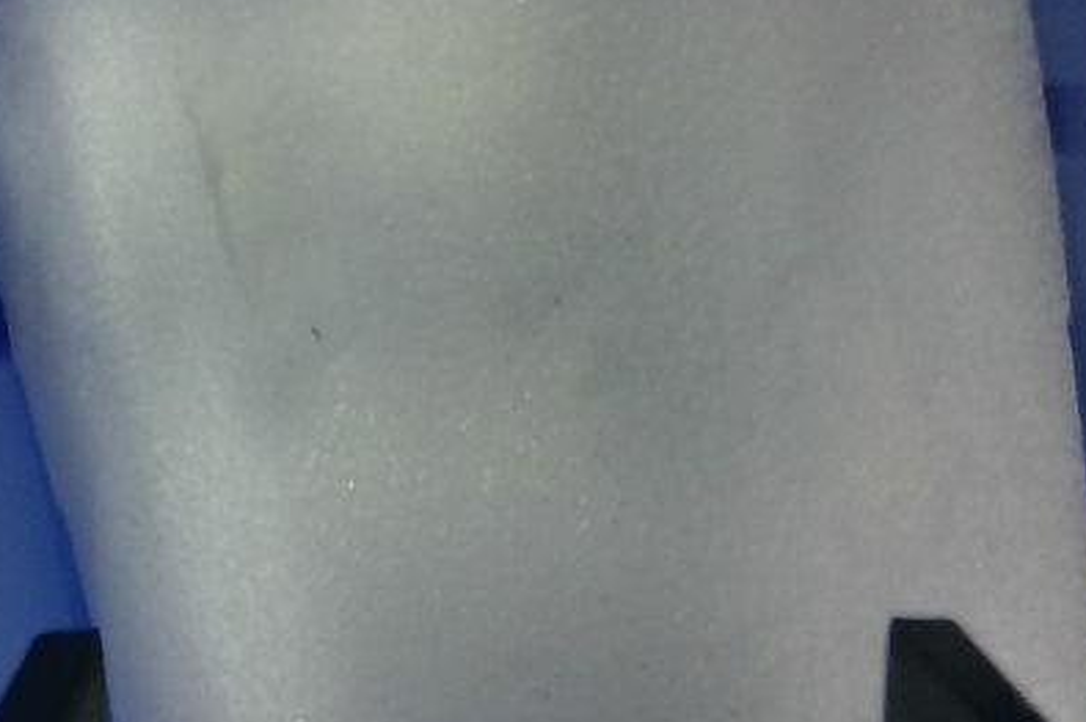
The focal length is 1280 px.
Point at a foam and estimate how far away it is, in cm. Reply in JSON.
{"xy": [533, 260], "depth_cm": 21.2}
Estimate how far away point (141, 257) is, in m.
0.214
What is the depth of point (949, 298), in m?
0.211
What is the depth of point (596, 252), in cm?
21.2
